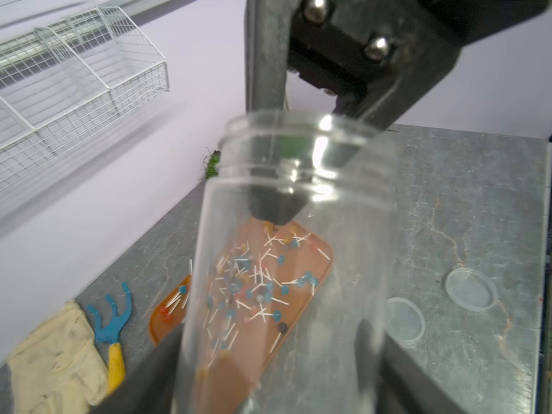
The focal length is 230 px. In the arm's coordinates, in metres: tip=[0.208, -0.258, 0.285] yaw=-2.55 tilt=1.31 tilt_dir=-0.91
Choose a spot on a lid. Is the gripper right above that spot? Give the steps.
Lid: pixel (472, 291)
Spot straight below the gripper: below the image
Gap right in the image ≈ 0.223 m
Gap up in the image ≈ 0.127 m
Image right, in the arm's axes = (cos(yaw), sin(yaw)) = (cos(-2.55), sin(-2.55)) = (-0.830, -0.558)
Image up, in the arm's axes = (-sin(yaw), cos(yaw)) = (0.558, -0.830)
Move = gap right * image right + gap up * image up = 0.223 * (-0.830, -0.558) + 0.127 * (0.558, -0.830) = (-0.114, -0.230) m
Target = tip + move = (0.208, -0.258) + (-0.114, -0.230) = (0.094, -0.488) m
Distance to move = sqrt((-0.114)^2 + (-0.230)^2) = 0.257 m
Lined up (within 0.02 m)? 0.257 >= 0.02, so no
